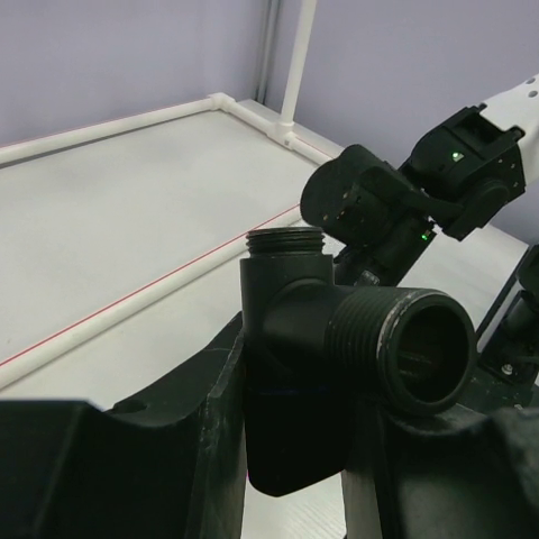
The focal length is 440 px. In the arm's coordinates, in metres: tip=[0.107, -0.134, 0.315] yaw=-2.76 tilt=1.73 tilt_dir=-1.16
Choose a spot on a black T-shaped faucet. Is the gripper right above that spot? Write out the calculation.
Black T-shaped faucet: pixel (353, 337)
Spot straight below the gripper: below the picture
Offset right in the picture ≈ 0.001 m
Offset up in the picture ≈ -0.051 m (measured in the arm's xy plane; from this camera angle, the point appears above the landing spot)
Picture right, in the arm's axes = (cos(yaw), sin(yaw)) = (cos(-2.76), sin(-2.76)) = (-0.928, -0.372)
Picture up, in the arm's axes = (-sin(yaw), cos(yaw)) = (0.372, -0.928)
Move = offset right × picture right + offset up × picture up = 0.001 × (-0.928, -0.372) + (-0.051) × (0.372, -0.928) = (-0.020, 0.047) m
Goal = tip + move = (0.107, -0.134) + (-0.020, 0.047) = (0.087, -0.087) m
Length of the move = √((-0.020)² + 0.047²) = 0.051 m
Lined up (within 0.02 m)? 0.051 ≥ 0.02, so no
